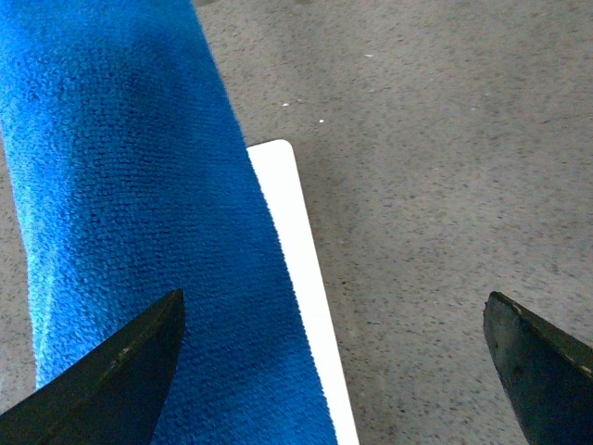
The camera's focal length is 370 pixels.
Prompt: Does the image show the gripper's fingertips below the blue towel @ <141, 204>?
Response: yes

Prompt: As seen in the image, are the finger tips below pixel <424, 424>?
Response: no

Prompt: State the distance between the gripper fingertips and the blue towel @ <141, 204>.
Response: 68 millimeters

